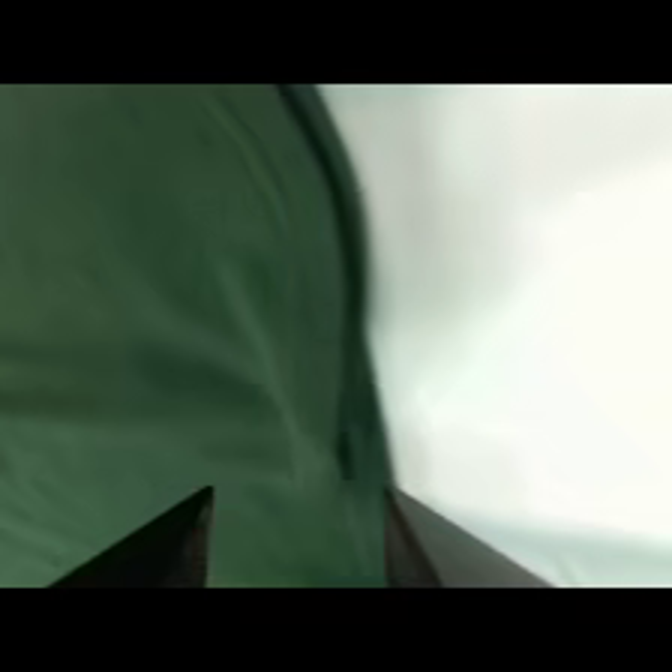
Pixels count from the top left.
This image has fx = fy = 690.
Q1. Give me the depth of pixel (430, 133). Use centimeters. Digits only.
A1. 16.0

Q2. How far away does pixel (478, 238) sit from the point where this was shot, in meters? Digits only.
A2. 0.168

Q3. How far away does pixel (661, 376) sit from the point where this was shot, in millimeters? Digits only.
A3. 164

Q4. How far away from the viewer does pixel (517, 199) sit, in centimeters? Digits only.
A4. 15.9

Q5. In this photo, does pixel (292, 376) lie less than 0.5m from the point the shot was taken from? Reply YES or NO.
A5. YES.

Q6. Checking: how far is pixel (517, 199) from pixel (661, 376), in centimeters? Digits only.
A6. 5.5

